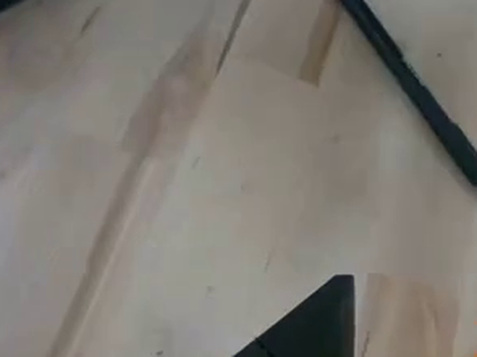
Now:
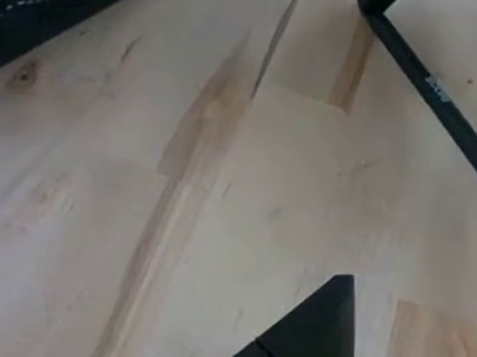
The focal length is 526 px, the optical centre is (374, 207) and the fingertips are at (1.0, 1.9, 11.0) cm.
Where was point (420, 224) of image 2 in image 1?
[390, 198]
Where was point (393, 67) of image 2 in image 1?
[361, 40]
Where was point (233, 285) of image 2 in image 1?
[203, 261]
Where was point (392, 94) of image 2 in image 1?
[360, 68]
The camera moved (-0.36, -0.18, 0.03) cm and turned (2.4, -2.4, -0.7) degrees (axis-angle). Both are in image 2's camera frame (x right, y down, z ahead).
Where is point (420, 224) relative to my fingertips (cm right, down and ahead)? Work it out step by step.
Same point in image 1: (390, 198)
Lens distortion: small
Corrected for the turn = (390, 198) rotated by (-2.4, 2.4, 0.7) degrees = (412, 220)
Shift in x = 412 - 420 = -8 px, too small to triangulate
Depth ≈ 23.8 cm
Right of the camera = (x - centre x) × depth / focal length = (420 - 374) × 23.8 / 526 = 2.1 cm
Down from the camera = (y - centre y) × depth / focal length = (224 - 207) × 23.8 / 526 = 0.8 cm
Offset = (right, down, depth) - fingertips = (2.1, 0.8, 23.8) - (1.0, 1.9, 11.0) = (1.1, -1.1, 12.8) cm
Between the fingers? no
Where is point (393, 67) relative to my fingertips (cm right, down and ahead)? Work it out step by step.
Same point in image 1: (361, 40)
Lens distortion: small
Corrected for the turn = (361, 40) rotated by (-2.4, 2.4, 0.7) degrees = (385, 64)
Shift in x = 385 - 393 = -8 px, too small to triangulate
Depth ≈ 27.1 cm
Right of the camera = (x - centre x) × depth / focal length = (393 - 374) × 27.1 / 526 = 1.0 cm
Down from the camera = (y - centre y) × depth / focal length = (67 - 207) × 27.1 / 526 = -7.2 cm
Offset = (right, down, depth) - fingertips = (1.0, -7.2, 27.1) - (1.0, 1.9, 11.0) = (0.0, -9.1, 16.1) cm
Between the fingers? no
